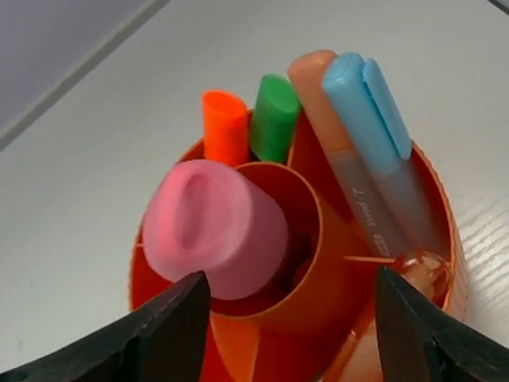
Q1. Do you know how far the fingertips are from the blue pen seen at 355,88? Use centimetres.
A1. 7 centimetres

Q2. The gripper tips — how far from the round orange plastic holder seen at 270,345? Use centimetres.
A2. 6 centimetres

